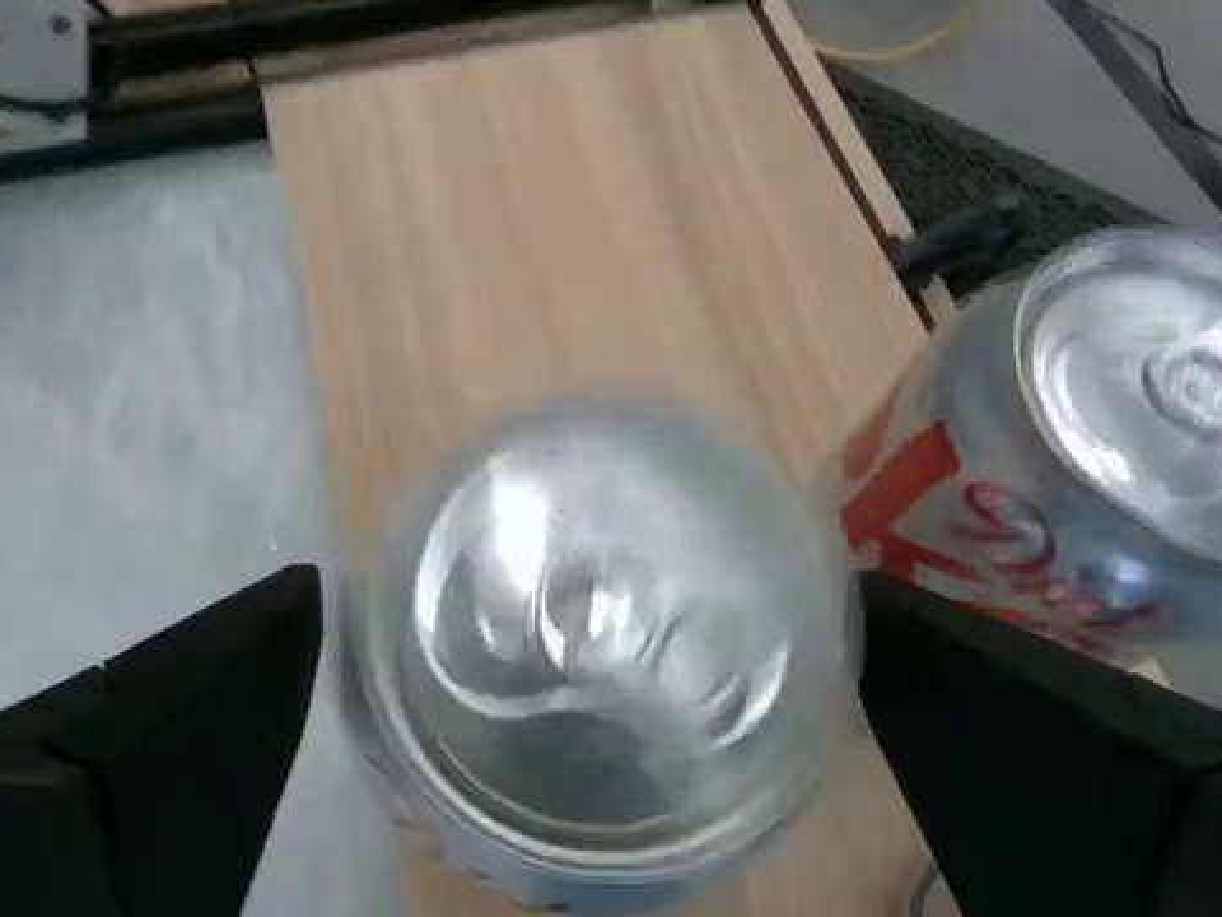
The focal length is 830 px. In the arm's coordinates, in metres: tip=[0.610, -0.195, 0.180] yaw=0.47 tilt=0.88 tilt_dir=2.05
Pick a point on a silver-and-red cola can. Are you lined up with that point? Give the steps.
Silver-and-red cola can: pixel (1080, 457)
Spot straight below the gripper: (593, 604)
Error right in the image ≈ 0.072 m
Error up in the image ≈ 0.022 m
Image right, in the arm's axes = (cos(yaw), sin(yaw)) = (cos(0.47), sin(0.47)) = (0.892, 0.453)
Image up, in the arm's axes = (-sin(yaw), cos(yaw)) = (-0.453, 0.892)
Move = error right × image right + error up × image up = 0.072 × (0.892, 0.453) + 0.022 × (-0.453, 0.892) = (0.054, 0.052) m
New position = tip + move = (0.610, -0.195) + (0.054, 0.052) = (0.664, -0.143) m
Length of the move = √(0.054² + 0.052²) = 0.075 m
Lined up (within 0.02 m)? 0.075 ≥ 0.02, so no
